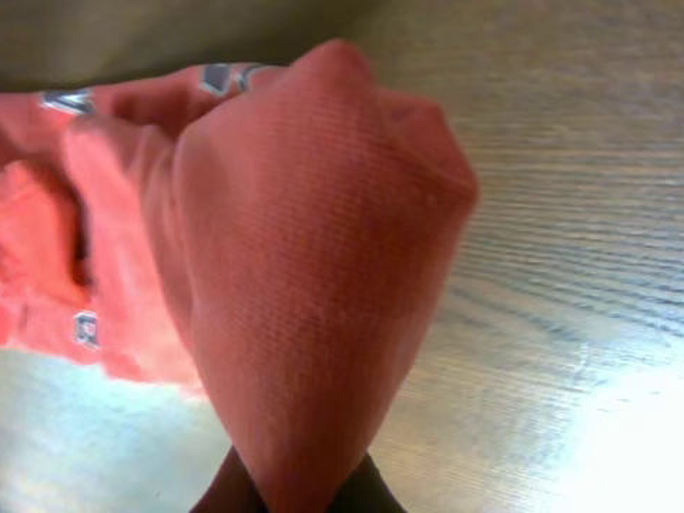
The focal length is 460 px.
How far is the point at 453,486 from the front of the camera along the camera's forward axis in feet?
0.75

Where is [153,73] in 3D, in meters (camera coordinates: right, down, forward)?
(-0.094, -0.091, 0.221)

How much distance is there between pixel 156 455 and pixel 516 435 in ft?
0.79

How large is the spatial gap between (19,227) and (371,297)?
25.7 cm

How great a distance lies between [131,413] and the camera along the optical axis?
1.023 feet

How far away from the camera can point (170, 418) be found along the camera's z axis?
295 millimetres

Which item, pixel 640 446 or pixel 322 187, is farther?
pixel 640 446

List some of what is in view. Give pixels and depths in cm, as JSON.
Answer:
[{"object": "table", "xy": [629, 214], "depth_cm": 16.8}]

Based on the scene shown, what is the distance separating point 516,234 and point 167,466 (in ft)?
0.91

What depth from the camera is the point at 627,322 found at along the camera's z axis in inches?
7.03

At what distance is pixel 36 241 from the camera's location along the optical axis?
0.25 metres

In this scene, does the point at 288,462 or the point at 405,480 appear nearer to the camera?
the point at 288,462

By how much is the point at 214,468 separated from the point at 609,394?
229 millimetres

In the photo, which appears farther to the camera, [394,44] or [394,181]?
[394,44]

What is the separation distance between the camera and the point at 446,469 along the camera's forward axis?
0.744 ft

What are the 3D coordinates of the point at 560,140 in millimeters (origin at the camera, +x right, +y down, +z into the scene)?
(76, -41, 169)

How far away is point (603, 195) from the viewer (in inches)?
6.65

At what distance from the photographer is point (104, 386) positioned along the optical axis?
31.5cm
